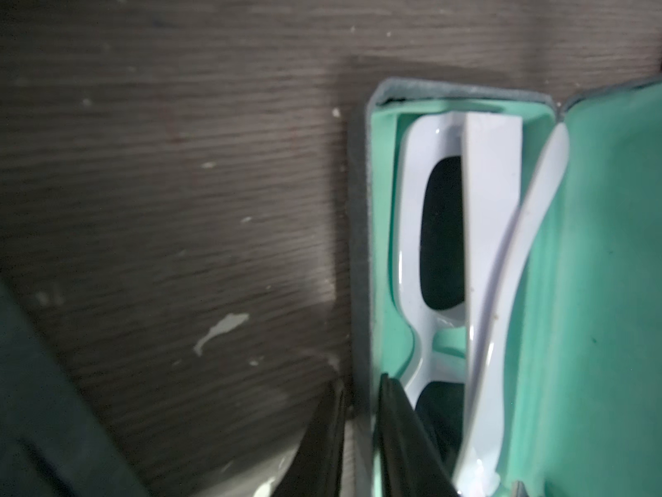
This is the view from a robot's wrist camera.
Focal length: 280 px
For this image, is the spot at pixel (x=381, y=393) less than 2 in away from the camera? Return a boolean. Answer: false
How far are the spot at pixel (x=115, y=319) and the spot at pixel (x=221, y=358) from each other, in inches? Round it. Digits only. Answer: 1
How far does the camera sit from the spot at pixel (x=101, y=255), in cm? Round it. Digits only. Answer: 7
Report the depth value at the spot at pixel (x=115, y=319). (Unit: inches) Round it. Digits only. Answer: 3
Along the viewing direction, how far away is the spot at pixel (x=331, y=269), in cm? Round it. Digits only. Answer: 8
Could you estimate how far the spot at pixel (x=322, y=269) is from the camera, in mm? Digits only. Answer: 84
